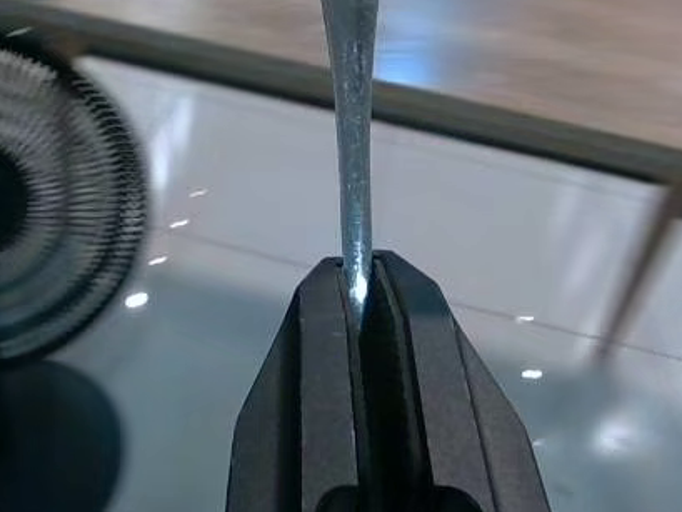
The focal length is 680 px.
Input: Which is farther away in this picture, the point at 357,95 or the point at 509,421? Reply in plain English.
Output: Farther: the point at 357,95
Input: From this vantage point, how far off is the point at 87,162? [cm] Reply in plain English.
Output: Close to 57.3 centimetres.
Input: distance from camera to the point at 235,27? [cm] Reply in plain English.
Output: 40.2 centimetres, roughly.
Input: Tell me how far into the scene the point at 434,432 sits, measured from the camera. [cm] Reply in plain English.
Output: I'd estimate 7.2 centimetres.
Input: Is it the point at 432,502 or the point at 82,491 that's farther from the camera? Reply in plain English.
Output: The point at 82,491 is the farther one.
